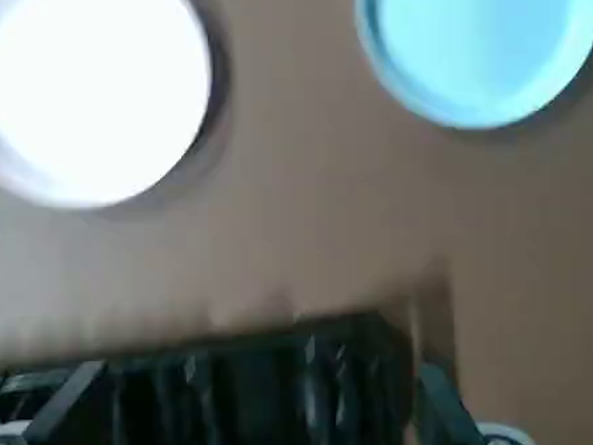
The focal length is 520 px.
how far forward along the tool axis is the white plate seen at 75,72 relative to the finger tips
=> Something like 0.236 meters.
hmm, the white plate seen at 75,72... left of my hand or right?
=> The answer is left.
